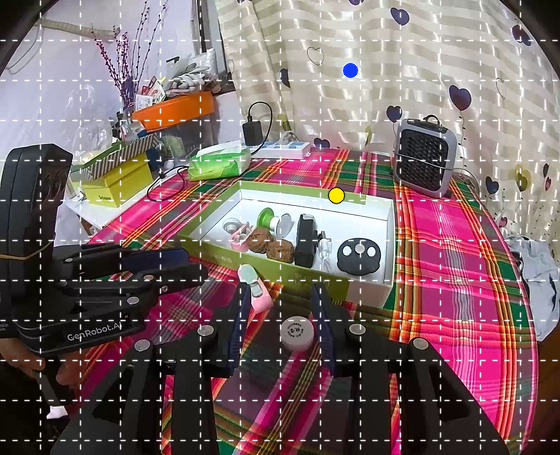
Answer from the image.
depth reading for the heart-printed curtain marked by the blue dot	397 millimeters.
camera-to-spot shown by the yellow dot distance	292 millimeters.
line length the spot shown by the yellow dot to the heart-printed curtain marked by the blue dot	381 millimeters.
